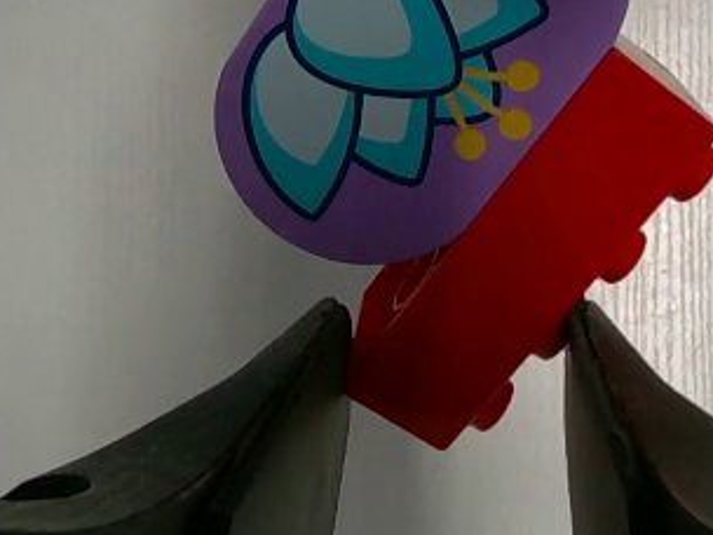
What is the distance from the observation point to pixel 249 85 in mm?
121

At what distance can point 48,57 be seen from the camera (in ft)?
1.025

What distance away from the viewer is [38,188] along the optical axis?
0.313m

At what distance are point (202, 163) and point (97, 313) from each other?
59 mm

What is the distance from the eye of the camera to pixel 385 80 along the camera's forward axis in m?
0.117

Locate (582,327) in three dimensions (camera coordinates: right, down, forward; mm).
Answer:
(32, 8, 127)

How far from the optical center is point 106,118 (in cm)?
31.0

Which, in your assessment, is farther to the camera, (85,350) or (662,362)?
(85,350)

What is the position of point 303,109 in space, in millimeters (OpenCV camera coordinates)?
(-7, -20, 120)

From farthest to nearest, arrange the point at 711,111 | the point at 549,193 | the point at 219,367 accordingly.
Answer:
the point at 219,367 > the point at 711,111 > the point at 549,193

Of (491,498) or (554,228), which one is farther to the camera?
(491,498)

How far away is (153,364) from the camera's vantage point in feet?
1.014

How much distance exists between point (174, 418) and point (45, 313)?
0.228 meters

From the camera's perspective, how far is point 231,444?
9.1 centimetres

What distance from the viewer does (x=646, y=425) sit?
0.091 meters

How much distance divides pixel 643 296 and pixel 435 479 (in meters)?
0.089

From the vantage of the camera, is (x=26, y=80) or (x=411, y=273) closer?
(x=411, y=273)

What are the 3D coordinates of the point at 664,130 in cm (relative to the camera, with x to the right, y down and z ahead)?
(4.1, -1.8, 11.7)

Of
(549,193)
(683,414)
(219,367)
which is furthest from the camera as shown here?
(219,367)

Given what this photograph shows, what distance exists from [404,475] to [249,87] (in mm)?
201

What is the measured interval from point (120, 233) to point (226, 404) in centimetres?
21.8

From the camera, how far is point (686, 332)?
11.23 inches

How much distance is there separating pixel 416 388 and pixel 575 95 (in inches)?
1.95
